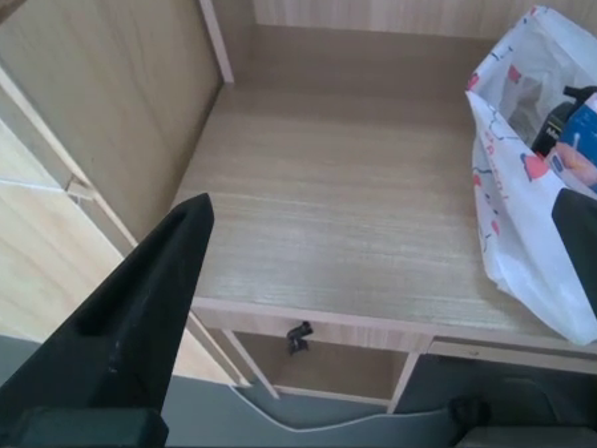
**For this image, determine the depth of the surface at <176, 233>. Answer in centimetres. Format: JSON**
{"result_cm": 11.5}

**Is the surface at <134, 310> farther from the camera than the surface at <89, 136>, or is it the other way around? Format: JSON**
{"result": "surface at <89, 136>"}

**At what distance from the camera does the surface at <411, 173> appear? Answer in centimetres. Format: JSON**
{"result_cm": 53.1}

**Work out how far the surface at <176, 233> is from the surface at <488, 37>. Answer in centimetres. Format: JSON**
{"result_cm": 70.0}

**is the surface at <132, 313> behind the surface at <479, 323> depth-wise
Format: JSON**
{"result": false}

**Tell me if the surface at <488, 37> is nearer to the camera than 30 cm. Format: JSON**
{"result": false}

